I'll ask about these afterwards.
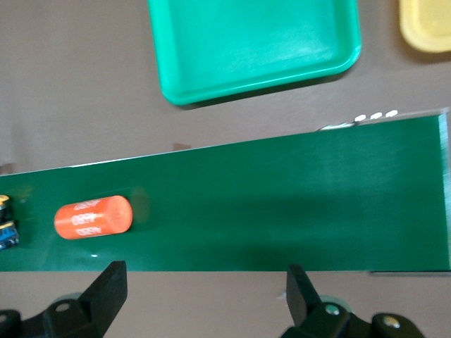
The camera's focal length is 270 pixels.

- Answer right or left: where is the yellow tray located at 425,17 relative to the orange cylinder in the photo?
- Right.
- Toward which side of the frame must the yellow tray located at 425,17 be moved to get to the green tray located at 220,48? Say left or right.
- Left.
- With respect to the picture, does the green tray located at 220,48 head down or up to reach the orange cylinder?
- Down.
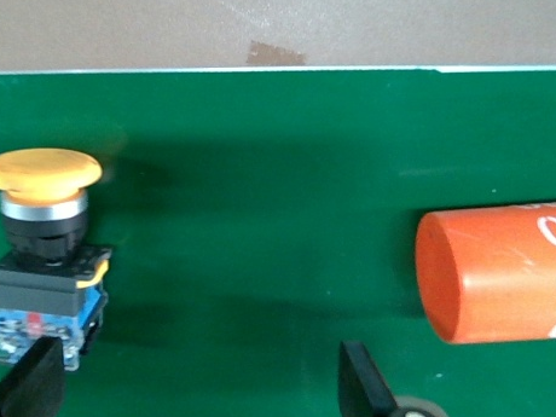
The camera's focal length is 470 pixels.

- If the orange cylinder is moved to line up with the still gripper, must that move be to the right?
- No.
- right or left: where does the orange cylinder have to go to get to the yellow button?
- Left.
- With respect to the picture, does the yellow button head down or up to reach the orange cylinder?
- Down.
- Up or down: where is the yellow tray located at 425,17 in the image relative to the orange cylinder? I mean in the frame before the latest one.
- Up.
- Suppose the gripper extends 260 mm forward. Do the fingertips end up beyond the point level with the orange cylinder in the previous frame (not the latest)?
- Yes.
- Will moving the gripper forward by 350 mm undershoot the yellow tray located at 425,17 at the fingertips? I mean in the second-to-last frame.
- No.
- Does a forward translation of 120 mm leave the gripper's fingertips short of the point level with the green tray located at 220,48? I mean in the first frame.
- Yes.
